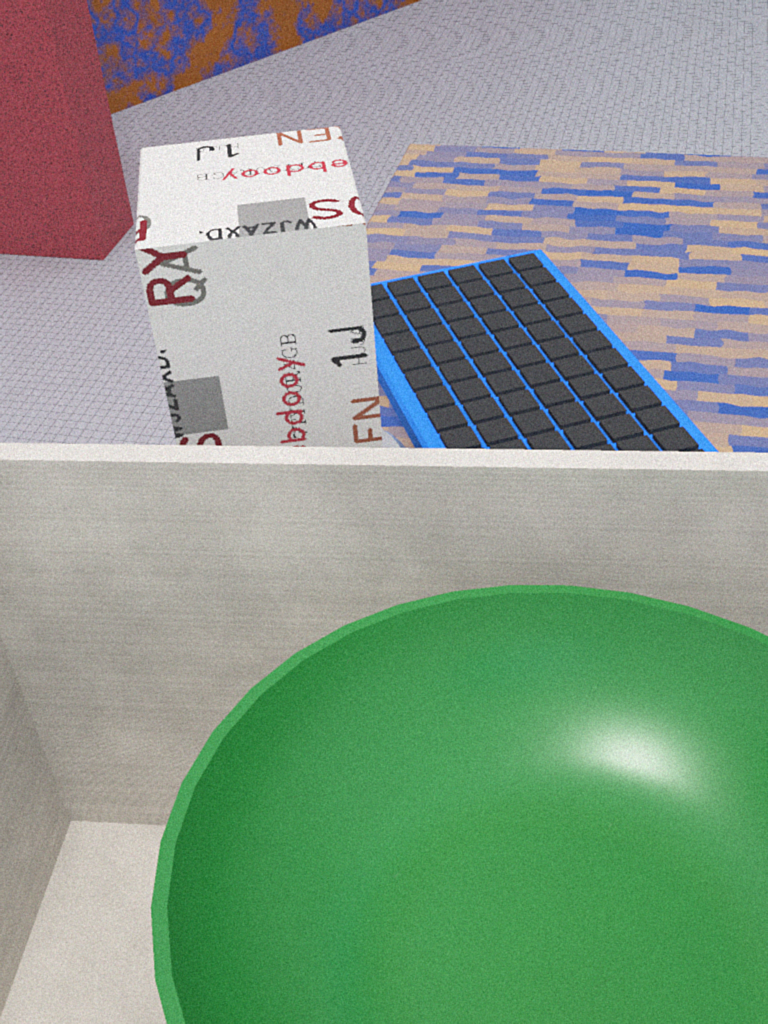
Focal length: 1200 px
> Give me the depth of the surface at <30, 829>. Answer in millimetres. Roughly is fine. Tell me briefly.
About 404 mm.
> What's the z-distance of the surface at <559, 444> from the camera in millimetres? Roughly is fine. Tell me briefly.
Looks like 573 mm.
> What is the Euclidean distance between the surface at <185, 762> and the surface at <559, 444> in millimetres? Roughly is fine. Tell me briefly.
Close to 252 mm.
